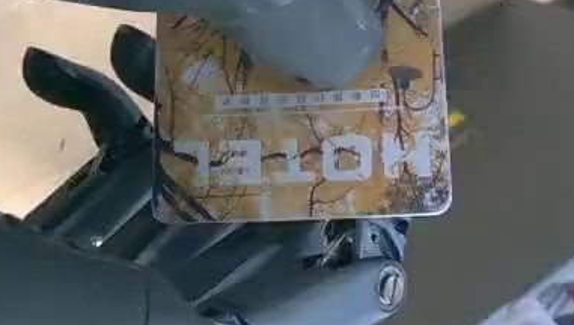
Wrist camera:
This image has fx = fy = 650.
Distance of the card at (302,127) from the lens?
Depth: 4.8 inches.
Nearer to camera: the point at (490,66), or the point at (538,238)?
The point at (538,238), I think.
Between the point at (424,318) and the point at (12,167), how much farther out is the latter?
Close to 3.2 inches.
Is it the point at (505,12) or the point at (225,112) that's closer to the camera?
The point at (225,112), by the look of it.
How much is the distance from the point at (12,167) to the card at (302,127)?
It comes to 12.8 inches.
